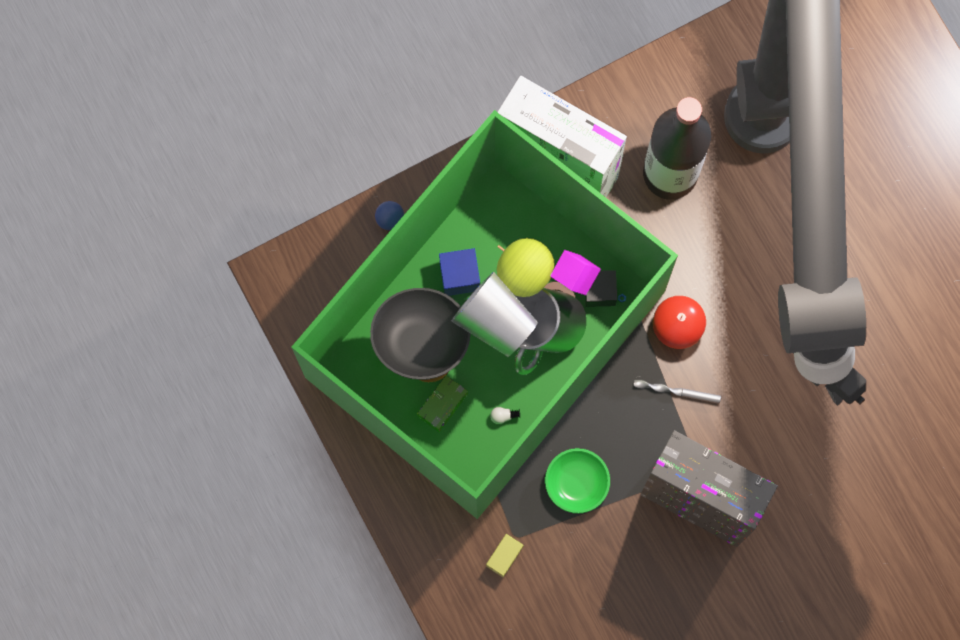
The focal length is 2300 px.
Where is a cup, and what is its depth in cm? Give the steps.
Location: (496, 316)
Opposite edges: (471, 295), (523, 340)
Span in the image = sqrt((523 - 471)^2 + (340 - 295)^2) = 69 px
Real span: about 8.8 cm
Depth = focal length * real span / span in the image = 2300 * 8.8 / 69 = 293.3 cm
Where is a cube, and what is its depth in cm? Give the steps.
Location: (459, 271)
Opposite edges: (456, 251), (463, 293)
Span in the image = sqrt((463 - 456)^2 + (293 - 251)^2) = 43 px
Real span: about 5.6 cm
Depth = focal length * real span / span in the image = 2300 * 5.6 / 43 = 299.5 cm
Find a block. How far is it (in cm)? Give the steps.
Location: (575, 272)
Opposite edges: (558, 263), (592, 282)
Span in the image = sqrt((592 - 558)^2 + (282 - 263)^2) = 39 px
Real span: about 5.0 cm
Depth = focal length * real span / span in the image = 2300 * 5.0 / 39 = 294.9 cm
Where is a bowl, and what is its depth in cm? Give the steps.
Location: (577, 480)
Opposite edges: (546, 481), (609, 481)
Span in the image = 609 - 546 = 63 px
Real span: about 8.4 cm
Depth = focal length * real span / span in the image = 2300 * 8.4 / 63 = 306.7 cm
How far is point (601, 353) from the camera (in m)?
2.926
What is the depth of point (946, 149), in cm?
314.8
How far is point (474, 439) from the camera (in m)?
3.068
